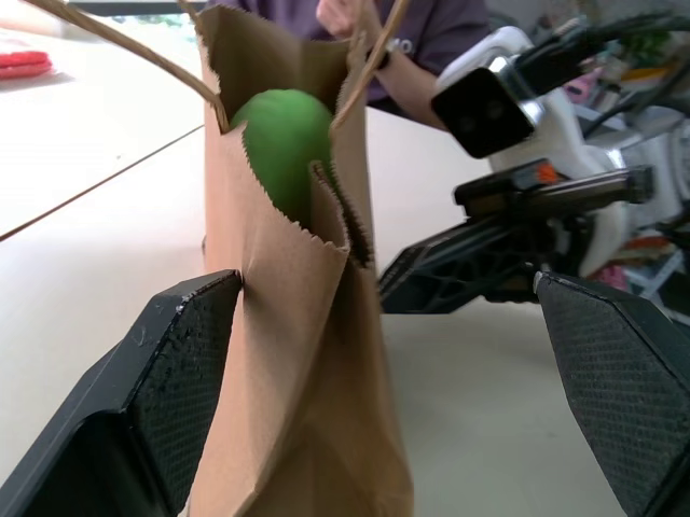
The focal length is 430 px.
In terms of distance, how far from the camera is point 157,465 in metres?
0.061

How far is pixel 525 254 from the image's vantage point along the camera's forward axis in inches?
7.18

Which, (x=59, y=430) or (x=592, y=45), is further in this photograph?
(x=592, y=45)

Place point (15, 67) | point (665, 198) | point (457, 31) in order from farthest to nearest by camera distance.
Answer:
point (457, 31)
point (15, 67)
point (665, 198)

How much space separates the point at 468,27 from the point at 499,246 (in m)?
0.810

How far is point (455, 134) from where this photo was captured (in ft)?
0.710

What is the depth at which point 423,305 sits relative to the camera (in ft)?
0.526

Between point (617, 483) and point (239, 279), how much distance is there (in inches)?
3.17

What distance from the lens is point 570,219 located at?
18.3 centimetres

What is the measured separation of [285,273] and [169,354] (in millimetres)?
28

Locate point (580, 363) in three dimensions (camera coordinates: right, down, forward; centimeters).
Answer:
(4.6, 2.1, 8.3)

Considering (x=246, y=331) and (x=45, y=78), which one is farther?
(x=45, y=78)

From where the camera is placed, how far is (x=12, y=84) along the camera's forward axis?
0.412 metres

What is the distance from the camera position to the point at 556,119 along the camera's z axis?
193 millimetres

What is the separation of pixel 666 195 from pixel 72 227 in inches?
14.27

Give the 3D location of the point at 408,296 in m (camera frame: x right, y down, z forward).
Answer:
(0.023, 0.014, 0.156)

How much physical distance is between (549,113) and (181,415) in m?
0.195

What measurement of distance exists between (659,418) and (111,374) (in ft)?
0.262

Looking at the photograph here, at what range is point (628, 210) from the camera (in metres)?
0.197

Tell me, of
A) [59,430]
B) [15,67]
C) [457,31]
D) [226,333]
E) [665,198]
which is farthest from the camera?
[457,31]

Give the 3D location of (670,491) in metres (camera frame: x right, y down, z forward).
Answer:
(0.047, 0.034, 0.061)

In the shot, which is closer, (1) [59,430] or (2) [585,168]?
(1) [59,430]

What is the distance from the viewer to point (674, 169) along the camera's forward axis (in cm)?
23.3
